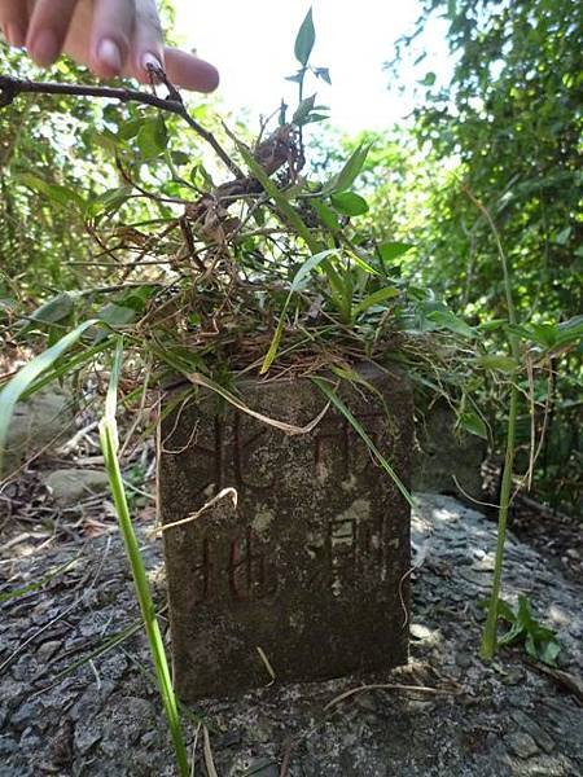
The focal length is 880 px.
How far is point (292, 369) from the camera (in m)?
0.457
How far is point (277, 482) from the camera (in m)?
0.468
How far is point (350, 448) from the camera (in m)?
0.472
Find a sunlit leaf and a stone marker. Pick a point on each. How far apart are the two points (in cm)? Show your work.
Sunlit leaf: pixel (305, 39), depth: about 44.3 cm
Stone marker: pixel (285, 536), depth: about 47.7 cm
Offset in the image plane: about 25.7 cm
Depth offset = 47.7 - 44.3 = 3.4 cm
Total distance = sqrt(offset in the image plane^2 + depth offset^2) = sqrt(25.7^2 + 3.4^2) = 25.9 cm
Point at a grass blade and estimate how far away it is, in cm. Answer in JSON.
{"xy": [363, 435], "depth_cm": 41.5}
